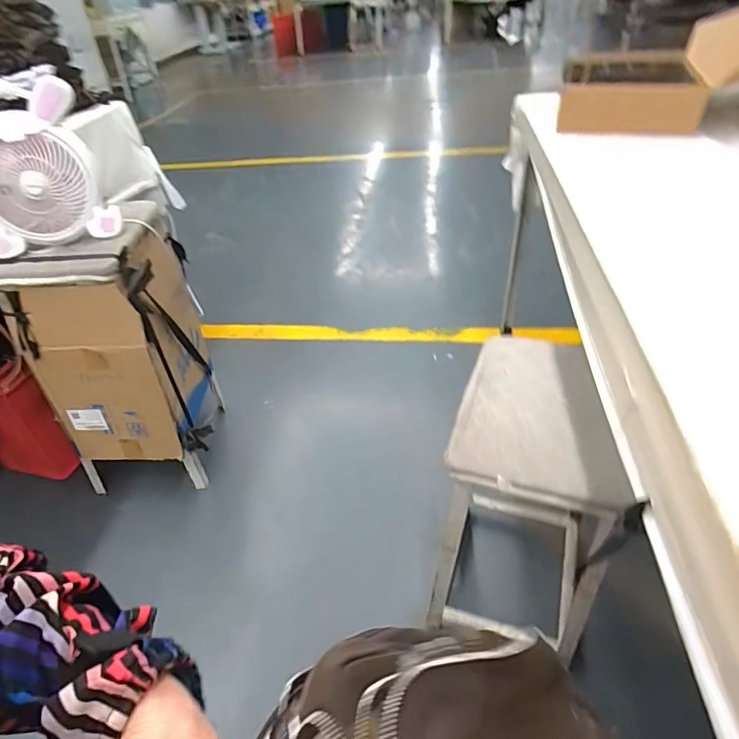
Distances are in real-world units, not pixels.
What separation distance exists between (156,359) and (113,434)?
0.221 m

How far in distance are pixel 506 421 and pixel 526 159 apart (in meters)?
1.005

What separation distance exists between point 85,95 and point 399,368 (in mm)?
1105

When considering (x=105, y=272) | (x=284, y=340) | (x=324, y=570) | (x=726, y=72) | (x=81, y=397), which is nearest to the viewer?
(x=105, y=272)

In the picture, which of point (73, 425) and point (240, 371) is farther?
point (240, 371)

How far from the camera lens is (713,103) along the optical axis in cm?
127.9

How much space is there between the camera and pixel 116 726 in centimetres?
20.6

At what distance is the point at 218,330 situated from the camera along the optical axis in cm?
175.9

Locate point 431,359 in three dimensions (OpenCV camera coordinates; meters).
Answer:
(0.193, -0.027, 1.618)

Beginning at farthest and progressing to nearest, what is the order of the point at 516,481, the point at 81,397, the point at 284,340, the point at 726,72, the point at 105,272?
the point at 284,340 > the point at 726,72 > the point at 81,397 > the point at 105,272 > the point at 516,481

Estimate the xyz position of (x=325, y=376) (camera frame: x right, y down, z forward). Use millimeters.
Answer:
(-138, 23, 1550)

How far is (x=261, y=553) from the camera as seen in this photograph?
118.3cm

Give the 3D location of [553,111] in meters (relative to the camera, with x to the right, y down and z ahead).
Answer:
(0.423, -0.596, 1.250)

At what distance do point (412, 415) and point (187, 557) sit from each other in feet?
2.310

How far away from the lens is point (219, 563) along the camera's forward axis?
116.9 cm

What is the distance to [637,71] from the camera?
4.484 feet

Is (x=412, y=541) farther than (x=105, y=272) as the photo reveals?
Yes

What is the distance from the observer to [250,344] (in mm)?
1679

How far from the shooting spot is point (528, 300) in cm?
172.9

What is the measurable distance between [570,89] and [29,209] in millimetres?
1121

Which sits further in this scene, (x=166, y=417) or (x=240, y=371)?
(x=240, y=371)

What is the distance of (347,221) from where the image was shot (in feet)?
8.704

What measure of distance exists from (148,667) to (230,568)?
103.4 cm
